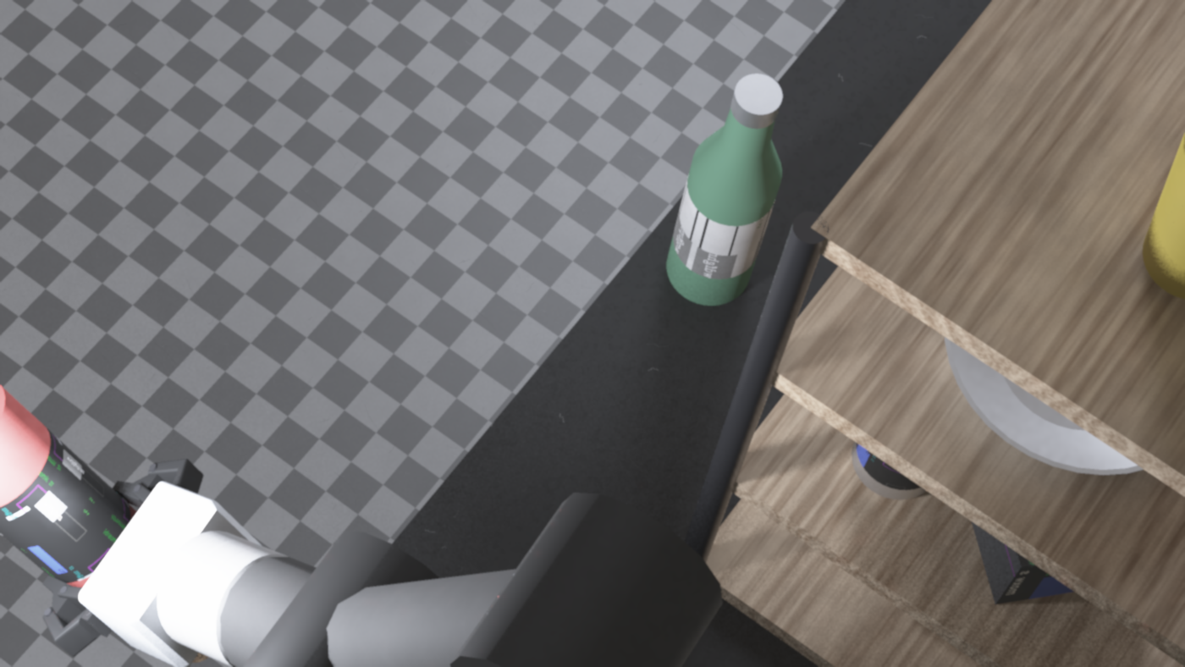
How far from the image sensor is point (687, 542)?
62.01 inches

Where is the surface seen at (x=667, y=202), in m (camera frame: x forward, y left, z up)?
(2.616, -0.080, 0.139)

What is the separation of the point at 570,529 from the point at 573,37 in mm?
1689

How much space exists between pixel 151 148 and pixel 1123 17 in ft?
4.92

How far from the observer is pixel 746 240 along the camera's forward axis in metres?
1.65

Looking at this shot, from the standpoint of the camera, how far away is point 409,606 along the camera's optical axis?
1.15 metres

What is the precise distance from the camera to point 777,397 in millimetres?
1699

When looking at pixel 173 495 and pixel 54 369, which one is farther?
pixel 54 369

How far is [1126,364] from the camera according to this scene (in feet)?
3.92

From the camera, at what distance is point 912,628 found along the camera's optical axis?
5.298 feet

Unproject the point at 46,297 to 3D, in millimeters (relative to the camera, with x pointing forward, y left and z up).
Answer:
(2499, 555, 37)

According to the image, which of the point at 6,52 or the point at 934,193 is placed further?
the point at 6,52

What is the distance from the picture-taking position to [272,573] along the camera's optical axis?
1.27 metres

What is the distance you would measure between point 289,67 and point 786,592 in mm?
1215

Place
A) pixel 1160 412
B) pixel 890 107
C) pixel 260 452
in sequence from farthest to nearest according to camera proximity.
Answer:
pixel 260 452, pixel 890 107, pixel 1160 412

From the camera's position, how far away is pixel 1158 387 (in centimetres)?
119.0

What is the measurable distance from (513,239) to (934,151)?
1.36 meters

